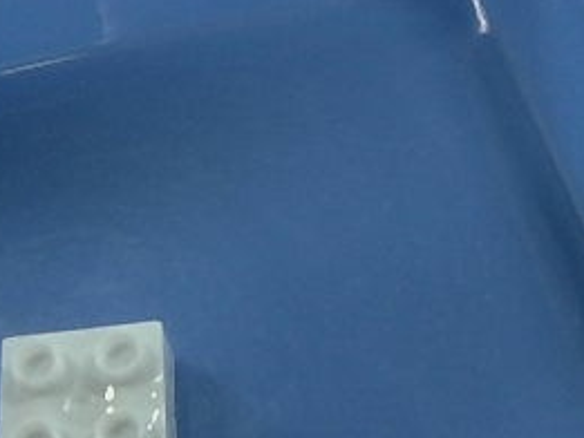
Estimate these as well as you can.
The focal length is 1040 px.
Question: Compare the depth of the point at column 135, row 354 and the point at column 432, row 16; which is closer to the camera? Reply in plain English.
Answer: The point at column 135, row 354 sits closer.

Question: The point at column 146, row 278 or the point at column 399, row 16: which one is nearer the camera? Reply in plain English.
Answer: the point at column 146, row 278

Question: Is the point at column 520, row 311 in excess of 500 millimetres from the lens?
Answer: No.

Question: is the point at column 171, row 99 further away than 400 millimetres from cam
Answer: No.

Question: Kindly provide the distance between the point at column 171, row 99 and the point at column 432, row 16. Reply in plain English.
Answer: ~73 millimetres

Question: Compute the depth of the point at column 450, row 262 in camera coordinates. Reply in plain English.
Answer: Its depth is about 240 millimetres.

